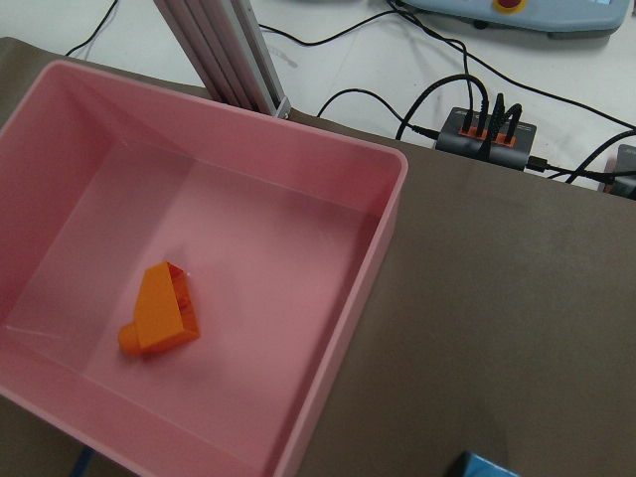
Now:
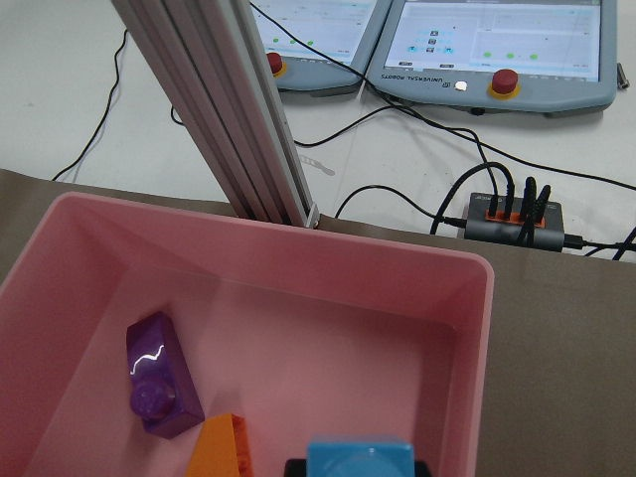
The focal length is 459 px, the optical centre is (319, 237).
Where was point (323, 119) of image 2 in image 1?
[327, 19]
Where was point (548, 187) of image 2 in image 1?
[519, 106]
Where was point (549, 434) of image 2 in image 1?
[450, 320]
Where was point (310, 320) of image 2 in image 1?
[267, 203]
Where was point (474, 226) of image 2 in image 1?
[446, 138]
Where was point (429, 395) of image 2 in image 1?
[356, 276]
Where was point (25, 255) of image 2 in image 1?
[17, 113]
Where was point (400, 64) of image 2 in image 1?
out of view
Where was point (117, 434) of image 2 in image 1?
[95, 277]
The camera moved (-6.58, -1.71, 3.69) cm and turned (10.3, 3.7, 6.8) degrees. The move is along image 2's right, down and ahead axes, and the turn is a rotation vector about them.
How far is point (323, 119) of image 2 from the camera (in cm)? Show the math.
In image 1: (327, 19)
Lens distortion: small
Corrected for the turn = (327, 19) rotated by (-10.3, -3.7, -6.8) degrees = (278, 115)
Parallax in x = 278 - 323 = -45 px
Pixels from centre = 278 - 319 = -41 px
Depth = (focal length * move right - pixels from centre * move ahead) / parallax = (459 * (-6.58) - (-41) * 3.69) / (-45) = (-3020.22 - (-151.29)) / (-45) = -2868.93 / (-45) = 63.8 cm
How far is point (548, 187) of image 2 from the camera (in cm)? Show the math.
In image 1: (519, 106)
Lens distortion: small
Corrected for the turn = (519, 106) rotated by (-10.3, -3.7, -6.8) degrees = (467, 174)
Parallax in x = 467 - 548 = -81 px
Pixels from centre = 467 - 319 = 148 px
Depth = (focal length * move right - pixels from centre * move ahead) / parallax = (459 * (-6.58) - 148 * 3.69) / (-81) = (-3020.22 - 546.12) / (-81) = -3566.34 / (-81) = 44.0 cm
